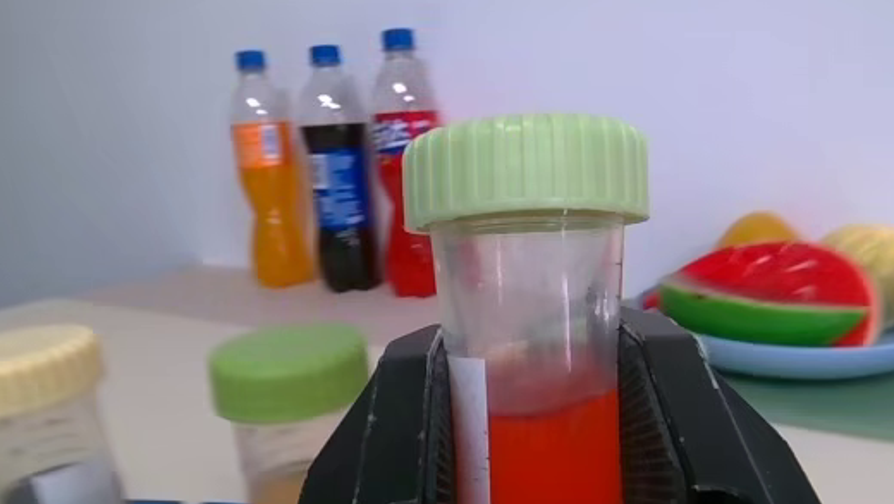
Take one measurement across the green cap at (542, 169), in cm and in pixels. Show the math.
True size ≈ 3.0 cm
Endpoints: (404, 176), (645, 165)
Size in the image = √((645 − 404)² + (176 − 165)²) = 241 px
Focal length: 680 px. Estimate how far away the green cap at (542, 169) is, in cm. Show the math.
Distance = focal length × true size ÷ size in the image = 680 × 3.0 ÷ 241 = 8.5 cm
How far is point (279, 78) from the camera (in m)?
0.74
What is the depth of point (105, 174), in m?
0.94
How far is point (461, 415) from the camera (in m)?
0.09
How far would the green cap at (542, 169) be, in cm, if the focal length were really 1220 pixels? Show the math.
Distance = focal length × true size ÷ size in the image = 1220 × 3.0 ÷ 241 = 15.2 cm
